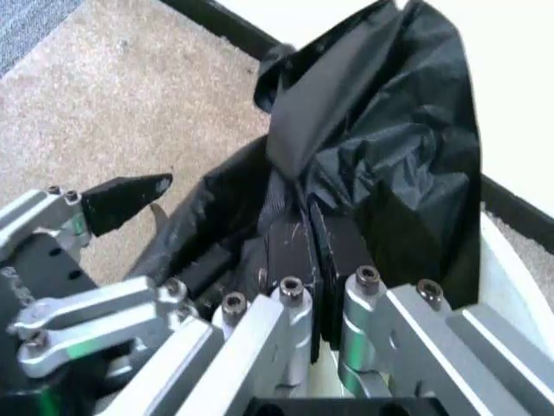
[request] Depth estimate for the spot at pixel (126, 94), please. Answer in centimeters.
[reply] ~48.3 centimeters
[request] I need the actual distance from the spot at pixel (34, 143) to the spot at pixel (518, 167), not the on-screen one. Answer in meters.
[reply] ~0.770 meters
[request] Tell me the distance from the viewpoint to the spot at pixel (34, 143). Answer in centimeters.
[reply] ~42.4 centimeters
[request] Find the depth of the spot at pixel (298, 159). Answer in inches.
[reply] ~5.0 inches
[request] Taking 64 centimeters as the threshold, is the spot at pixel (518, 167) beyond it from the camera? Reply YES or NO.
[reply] NO
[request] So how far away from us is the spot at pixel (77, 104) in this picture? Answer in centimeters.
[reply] ~46.0 centimeters
